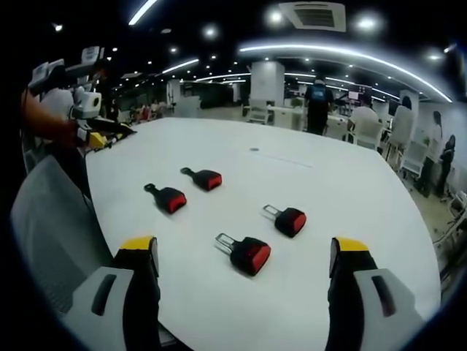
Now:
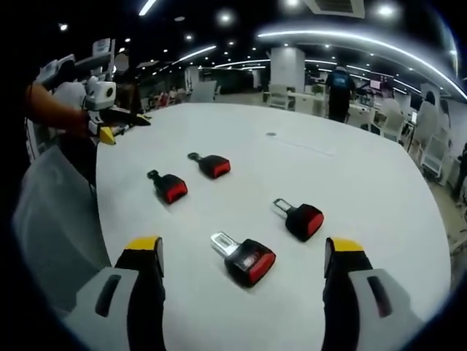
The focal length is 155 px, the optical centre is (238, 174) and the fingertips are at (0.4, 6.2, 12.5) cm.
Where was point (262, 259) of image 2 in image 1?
[261, 252]
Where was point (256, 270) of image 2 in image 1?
[257, 261]
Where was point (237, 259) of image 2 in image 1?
[240, 254]
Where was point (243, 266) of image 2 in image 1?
[245, 259]
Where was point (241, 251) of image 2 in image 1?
[243, 247]
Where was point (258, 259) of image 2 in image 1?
[258, 252]
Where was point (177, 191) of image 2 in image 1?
[177, 202]
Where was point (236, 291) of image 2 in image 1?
[241, 280]
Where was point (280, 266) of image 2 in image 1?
[275, 258]
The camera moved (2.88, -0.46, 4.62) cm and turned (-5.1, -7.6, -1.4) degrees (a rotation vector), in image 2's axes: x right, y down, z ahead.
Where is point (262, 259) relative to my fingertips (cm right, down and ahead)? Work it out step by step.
Same point in image 1: (261, 252)
Lens distortion: too large to triangulate
Estimated depth ≈ 15.3 cm
Right of the camera ≈ 2.7 cm
Down from the camera ≈ 9.6 cm
From the fingertips = (right, down, depth) - fingertips = (2.7, 9.6, 15.3) - (0.4, 6.2, 12.5) = (2.3, 3.4, 2.8) cm
Would the fingertips close on that exact spot? no
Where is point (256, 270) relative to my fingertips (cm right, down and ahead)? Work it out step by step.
Same point in image 1: (257, 261)
Lens distortion: too large to triangulate
Estimated depth ≈ 14.4 cm
Right of the camera ≈ 2.0 cm
Down from the camera ≈ 10.5 cm
From the fingertips = (right, down, depth) - fingertips = (2.0, 10.5, 14.4) - (0.4, 6.2, 12.5) = (1.6, 4.3, 1.9) cm
Would the fingertips close on that exact spot? no
